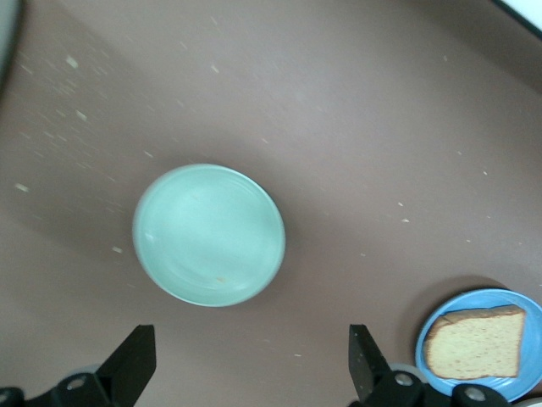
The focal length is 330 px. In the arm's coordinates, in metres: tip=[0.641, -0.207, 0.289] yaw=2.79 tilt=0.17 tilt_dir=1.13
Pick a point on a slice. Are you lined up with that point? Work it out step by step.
Slice: at (471, 343)
Spot straight below the gripper: (268, 200)
Offset right in the image ≈ 0.288 m
Offset up in the image ≈ -0.217 m
Image right, in the arm's axes = (cos(yaw), sin(yaw)) = (cos(2.79), sin(2.79)) = (-0.939, 0.344)
Image up, in the arm's axes = (-sin(yaw), cos(yaw)) = (-0.344, -0.939)
Move = offset right * image right + offset up * image up = 0.288 * (-0.939, 0.344) + (-0.217) * (-0.344, -0.939) = (-0.196, 0.303) m
New position = tip + move = (0.641, -0.207) + (-0.196, 0.303) = (0.445, 0.096) m
Distance to move = sqrt((-0.196)^2 + 0.303^2) = 0.361 m
Lined up (within 0.02 m)? 0.361 >= 0.02, so no
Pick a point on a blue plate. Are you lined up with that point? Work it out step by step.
Blue plate: at (209, 241)
Spot straight below the gripper: (268, 200)
Offset right in the image ≈ -0.085 m
Offset up in the image ≈ -0.059 m
Image right, in the arm's axes = (cos(yaw), sin(yaw)) = (cos(2.79), sin(2.79)) = (-0.939, 0.344)
Image up, in the arm's axes = (-sin(yaw), cos(yaw)) = (-0.344, -0.939)
Move = offset right * image right + offset up * image up = -0.085 * (-0.939, 0.344) + (-0.059) * (-0.344, -0.939) = (0.100, 0.026) m
New position = tip + move = (0.641, -0.207) + (0.100, 0.026) = (0.741, -0.181) m
Distance to move = sqrt(0.100^2 + 0.026^2) = 0.103 m
Lined up (within 0.02 m)? 0.103 >= 0.02, so no
